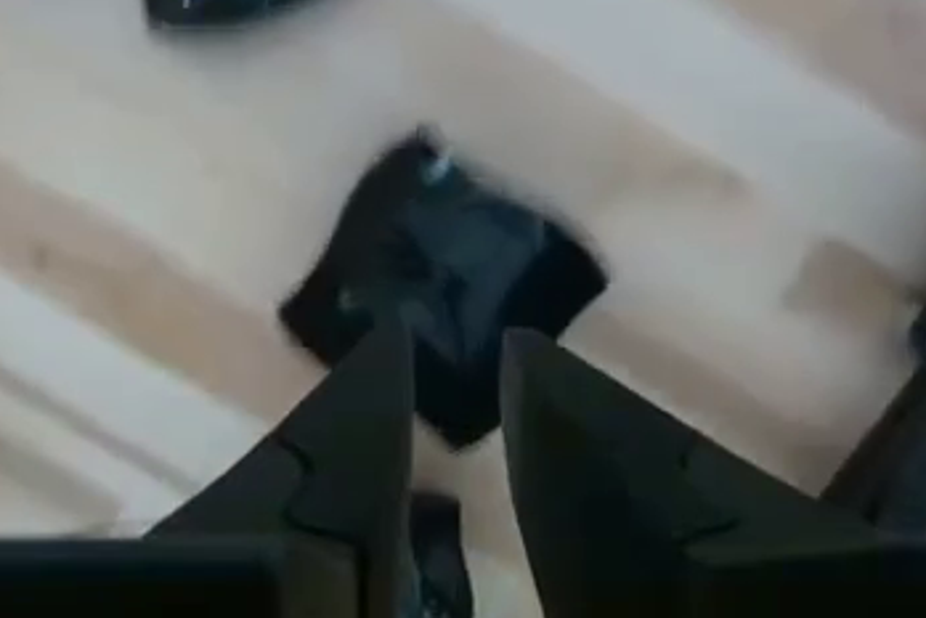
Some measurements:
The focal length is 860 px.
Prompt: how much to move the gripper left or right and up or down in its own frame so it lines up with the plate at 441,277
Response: Move the gripper 0.013 metres to the right and 0.072 metres down.

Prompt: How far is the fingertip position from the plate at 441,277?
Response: 0.194 metres from the fingertips.

